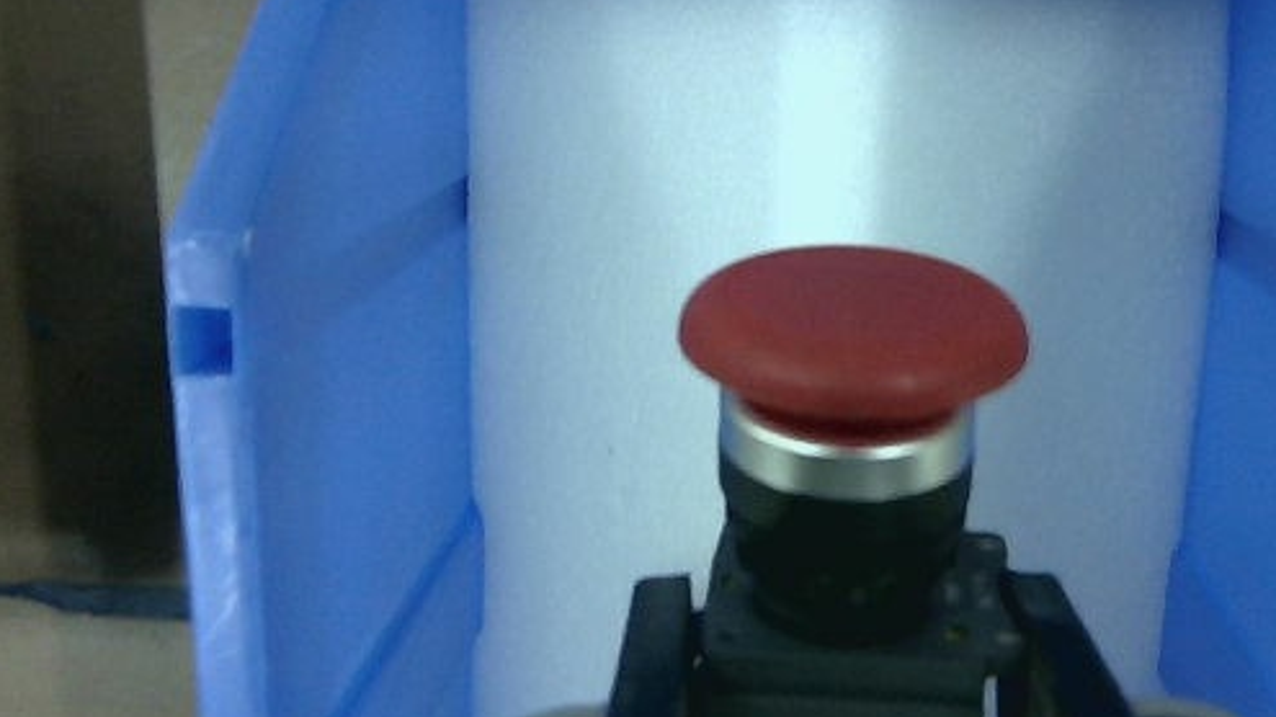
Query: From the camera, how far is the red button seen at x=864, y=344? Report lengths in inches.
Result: 5.5 in
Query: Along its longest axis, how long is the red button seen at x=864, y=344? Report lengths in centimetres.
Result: 4.2 cm
